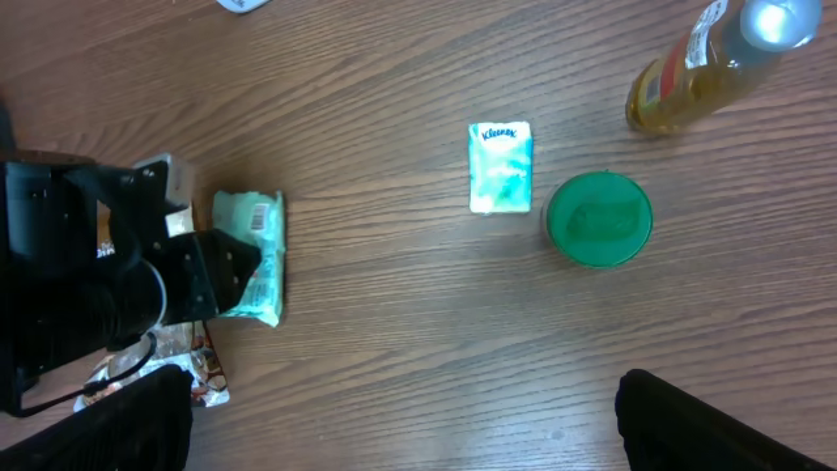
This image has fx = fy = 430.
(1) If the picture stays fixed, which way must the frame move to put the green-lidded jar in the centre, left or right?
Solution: Right.
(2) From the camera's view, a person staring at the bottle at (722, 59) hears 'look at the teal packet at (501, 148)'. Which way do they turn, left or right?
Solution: Left.
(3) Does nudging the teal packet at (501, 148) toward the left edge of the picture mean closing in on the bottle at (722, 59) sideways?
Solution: No.
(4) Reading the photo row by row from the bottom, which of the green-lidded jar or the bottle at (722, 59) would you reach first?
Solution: The green-lidded jar.
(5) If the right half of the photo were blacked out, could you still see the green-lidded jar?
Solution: No.
